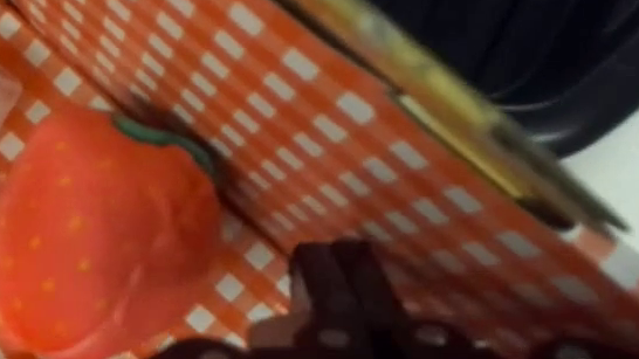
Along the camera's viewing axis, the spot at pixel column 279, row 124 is 5.9 in out.
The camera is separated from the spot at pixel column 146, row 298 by 6.9 in.
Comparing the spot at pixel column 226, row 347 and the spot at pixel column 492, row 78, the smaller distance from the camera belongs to the spot at pixel column 226, row 347.
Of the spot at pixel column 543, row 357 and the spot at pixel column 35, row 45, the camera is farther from the spot at pixel column 35, row 45.
